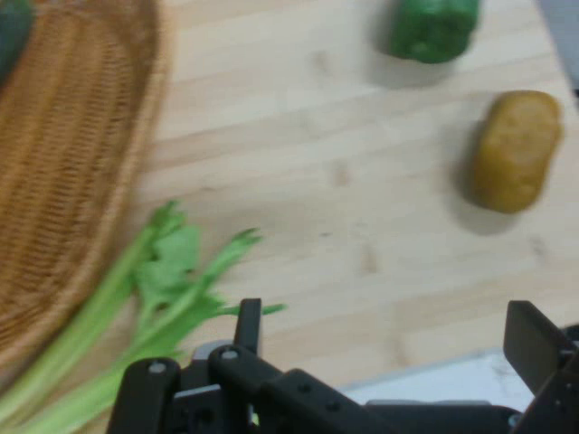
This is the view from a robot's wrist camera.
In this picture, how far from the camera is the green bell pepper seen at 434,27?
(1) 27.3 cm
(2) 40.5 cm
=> 2
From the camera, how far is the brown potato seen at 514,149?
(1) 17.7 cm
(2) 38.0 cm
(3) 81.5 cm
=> 2
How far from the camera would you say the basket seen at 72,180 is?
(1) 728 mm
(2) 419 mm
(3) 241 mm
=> 2
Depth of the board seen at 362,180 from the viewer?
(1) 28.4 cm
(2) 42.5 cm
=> 2
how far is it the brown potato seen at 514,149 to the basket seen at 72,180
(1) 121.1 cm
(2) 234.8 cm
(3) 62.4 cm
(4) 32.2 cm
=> 4
